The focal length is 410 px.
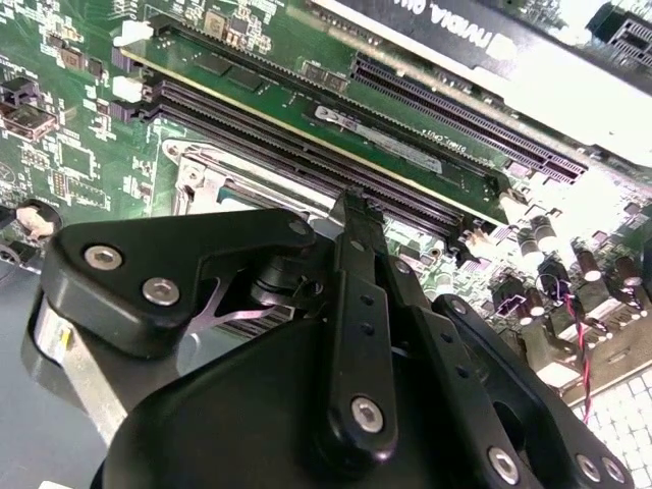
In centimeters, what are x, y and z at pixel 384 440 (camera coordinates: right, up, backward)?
(0.9, -2.9, -6.0)

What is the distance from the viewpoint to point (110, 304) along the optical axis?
2.57 inches

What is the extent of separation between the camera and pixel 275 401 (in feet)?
0.215

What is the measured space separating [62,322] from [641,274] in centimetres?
20.1

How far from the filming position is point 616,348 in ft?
0.562

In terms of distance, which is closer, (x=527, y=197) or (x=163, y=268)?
(x=163, y=268)

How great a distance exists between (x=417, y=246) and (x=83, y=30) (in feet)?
0.526

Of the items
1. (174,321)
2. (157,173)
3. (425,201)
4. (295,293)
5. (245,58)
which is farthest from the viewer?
(157,173)

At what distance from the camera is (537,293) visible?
18.6 centimetres

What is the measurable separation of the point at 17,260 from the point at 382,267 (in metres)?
0.219

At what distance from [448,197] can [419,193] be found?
1.28 inches

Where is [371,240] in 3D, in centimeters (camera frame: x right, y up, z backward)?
(1.5, 0.0, -12.7)

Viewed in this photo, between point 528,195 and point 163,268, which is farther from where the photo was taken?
point 528,195

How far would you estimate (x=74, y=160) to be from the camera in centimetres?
19.1

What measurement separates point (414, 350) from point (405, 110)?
9.2 cm

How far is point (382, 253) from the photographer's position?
0.126 meters

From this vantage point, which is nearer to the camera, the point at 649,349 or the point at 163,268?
the point at 163,268

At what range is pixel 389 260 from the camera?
0.123 metres

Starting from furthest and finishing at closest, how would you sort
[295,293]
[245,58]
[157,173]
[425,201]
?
[157,173] > [425,201] > [245,58] > [295,293]

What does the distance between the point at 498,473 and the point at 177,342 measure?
0.058 metres

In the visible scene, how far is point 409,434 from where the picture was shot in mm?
71

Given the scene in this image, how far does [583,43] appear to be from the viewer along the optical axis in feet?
0.395

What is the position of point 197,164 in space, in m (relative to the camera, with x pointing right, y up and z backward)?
(-0.054, 0.033, -0.173)
